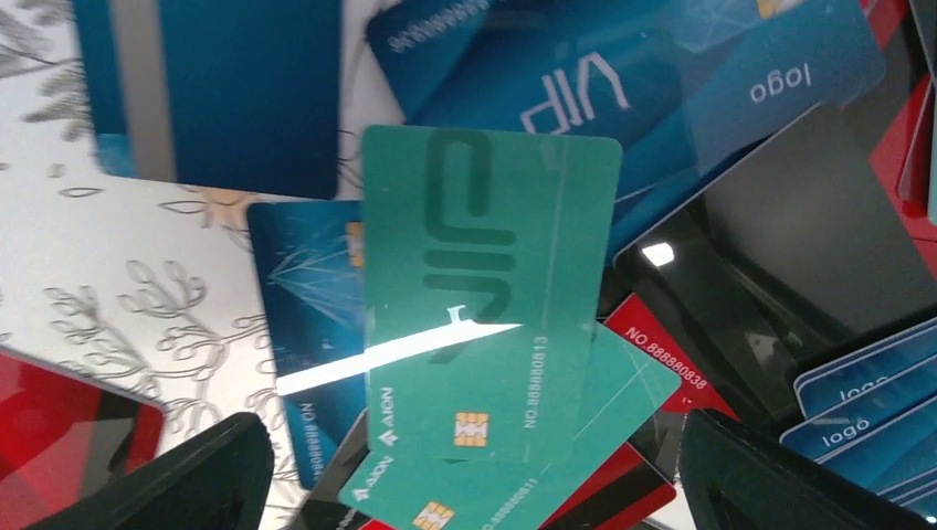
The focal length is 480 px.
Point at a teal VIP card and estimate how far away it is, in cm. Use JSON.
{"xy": [490, 201], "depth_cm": 10.2}
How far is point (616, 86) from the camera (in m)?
0.094
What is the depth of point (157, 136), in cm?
10.0
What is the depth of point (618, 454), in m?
0.128
